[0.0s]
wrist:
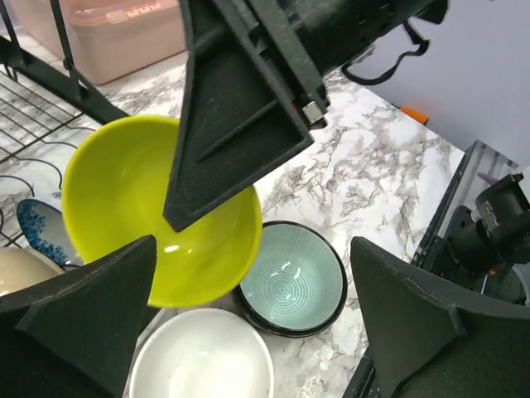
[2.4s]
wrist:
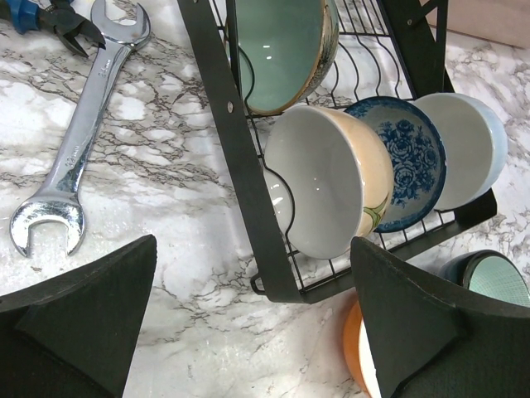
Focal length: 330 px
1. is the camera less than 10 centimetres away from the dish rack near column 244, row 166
no
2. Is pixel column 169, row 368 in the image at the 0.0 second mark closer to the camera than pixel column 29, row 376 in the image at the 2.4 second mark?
no
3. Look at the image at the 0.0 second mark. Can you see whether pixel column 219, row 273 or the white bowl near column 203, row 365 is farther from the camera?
the white bowl near column 203, row 365
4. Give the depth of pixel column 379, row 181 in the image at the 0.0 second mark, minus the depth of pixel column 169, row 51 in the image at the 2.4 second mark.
23.6 centimetres
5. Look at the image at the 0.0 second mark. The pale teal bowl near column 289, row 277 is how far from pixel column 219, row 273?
~16.9 centimetres
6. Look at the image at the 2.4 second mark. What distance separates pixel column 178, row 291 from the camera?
~25.5 centimetres
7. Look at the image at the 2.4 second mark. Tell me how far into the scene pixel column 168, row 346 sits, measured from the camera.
~24.3 centimetres
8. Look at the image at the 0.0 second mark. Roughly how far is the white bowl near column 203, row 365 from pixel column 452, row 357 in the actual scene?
~30.1 centimetres
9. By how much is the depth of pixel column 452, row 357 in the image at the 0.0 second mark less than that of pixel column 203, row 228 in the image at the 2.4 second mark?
20.7 centimetres
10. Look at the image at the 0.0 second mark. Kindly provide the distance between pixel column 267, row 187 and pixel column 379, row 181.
~19.7 centimetres
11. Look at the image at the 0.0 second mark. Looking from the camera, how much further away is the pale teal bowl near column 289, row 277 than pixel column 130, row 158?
~15.6 centimetres
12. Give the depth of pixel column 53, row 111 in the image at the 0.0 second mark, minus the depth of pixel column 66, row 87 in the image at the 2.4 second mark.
20.1 centimetres
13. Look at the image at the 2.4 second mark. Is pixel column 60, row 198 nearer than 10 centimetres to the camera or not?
no
